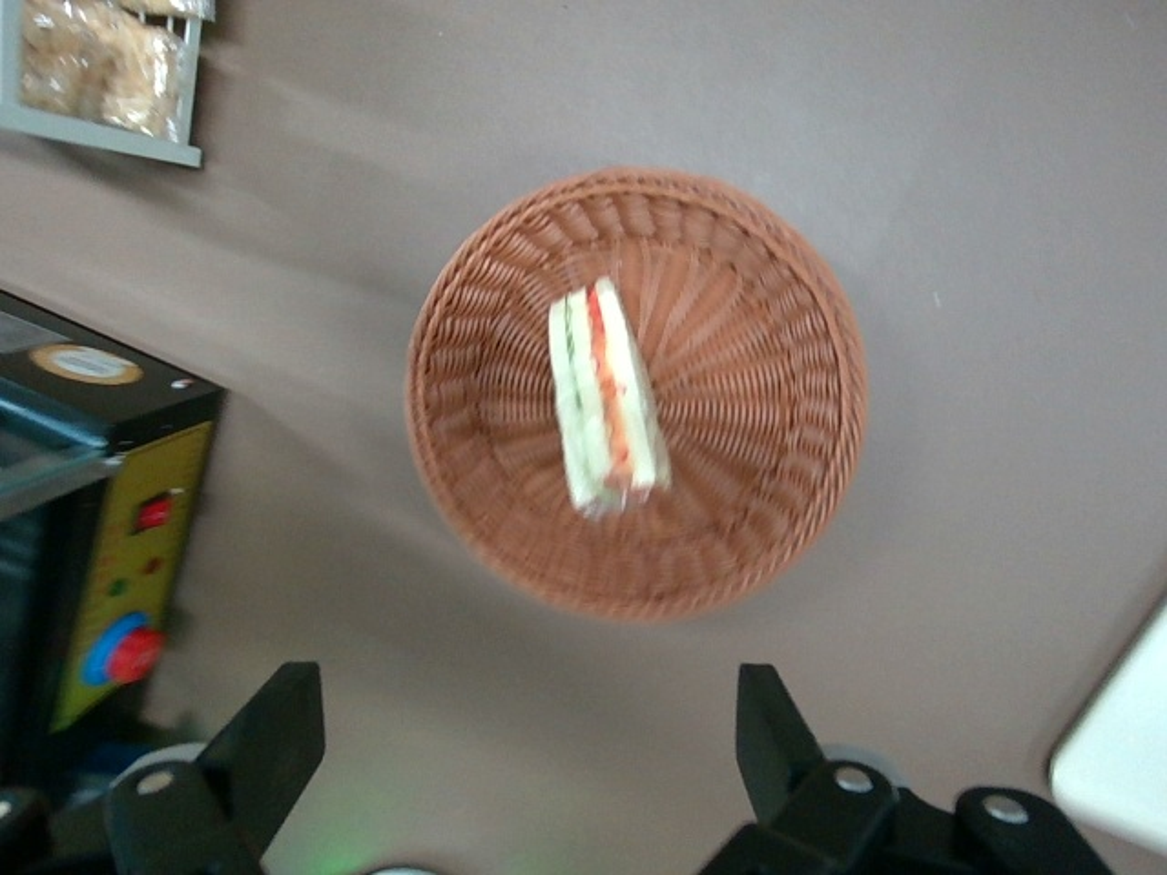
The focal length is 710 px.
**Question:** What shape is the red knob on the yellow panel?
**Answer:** The red knob is round.

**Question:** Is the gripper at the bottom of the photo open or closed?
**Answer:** The gripper is open, with its two fingers spread apart.

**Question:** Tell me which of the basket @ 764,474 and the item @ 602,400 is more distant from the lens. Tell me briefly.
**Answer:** The basket is further.

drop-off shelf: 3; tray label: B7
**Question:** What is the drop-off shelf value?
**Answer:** The drop-off shelf value is 3.

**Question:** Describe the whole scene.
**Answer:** A wicker basket holding a wrapped sandwich sits on a plain grey-brown surface. To the left are a black machine with a yellow control panel and, above it, part of a pale grey crate with plastic-wrapped food. Black gripper fingers show at the bottom, and part of a white object is at the right edge.

